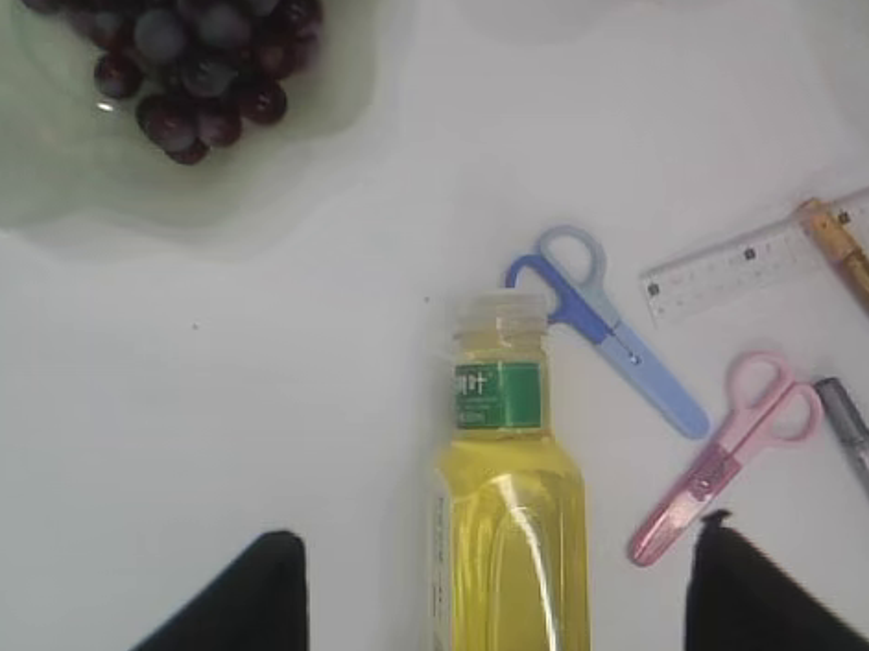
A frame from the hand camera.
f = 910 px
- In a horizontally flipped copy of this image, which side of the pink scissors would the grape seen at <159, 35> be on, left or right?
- right
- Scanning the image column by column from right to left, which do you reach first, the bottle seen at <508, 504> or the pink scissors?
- the pink scissors
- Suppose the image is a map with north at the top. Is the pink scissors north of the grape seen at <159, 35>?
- no
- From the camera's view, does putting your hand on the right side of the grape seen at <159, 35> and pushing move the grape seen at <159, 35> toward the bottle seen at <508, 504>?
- no
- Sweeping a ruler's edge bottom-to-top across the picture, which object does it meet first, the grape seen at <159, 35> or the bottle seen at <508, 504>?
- the bottle
